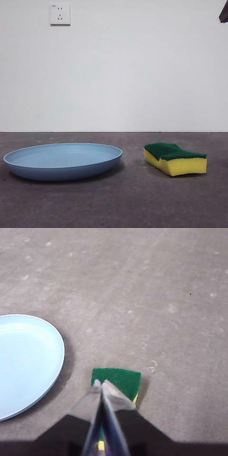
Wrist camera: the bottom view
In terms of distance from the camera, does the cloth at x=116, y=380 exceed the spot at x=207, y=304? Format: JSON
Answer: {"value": false}
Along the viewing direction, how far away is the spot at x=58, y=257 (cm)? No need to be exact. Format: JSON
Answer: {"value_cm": 63}
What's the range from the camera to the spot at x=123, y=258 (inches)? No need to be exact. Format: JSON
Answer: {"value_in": 24}
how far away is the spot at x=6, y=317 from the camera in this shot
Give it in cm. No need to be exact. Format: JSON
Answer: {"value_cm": 46}
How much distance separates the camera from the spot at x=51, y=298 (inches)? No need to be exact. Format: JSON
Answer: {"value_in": 21}
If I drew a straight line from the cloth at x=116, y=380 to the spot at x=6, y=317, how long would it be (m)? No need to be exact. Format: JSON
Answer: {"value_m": 0.24}
